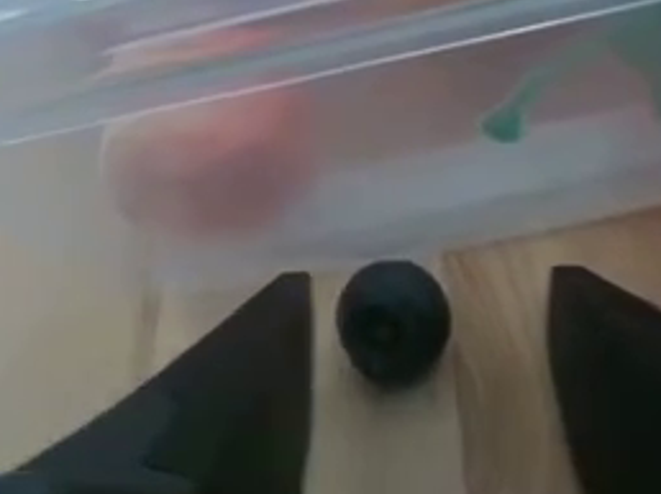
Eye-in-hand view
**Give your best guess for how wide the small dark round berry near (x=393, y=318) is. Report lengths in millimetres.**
About 14 mm across.

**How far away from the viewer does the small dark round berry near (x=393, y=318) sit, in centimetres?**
I'd estimate 9.9 cm.

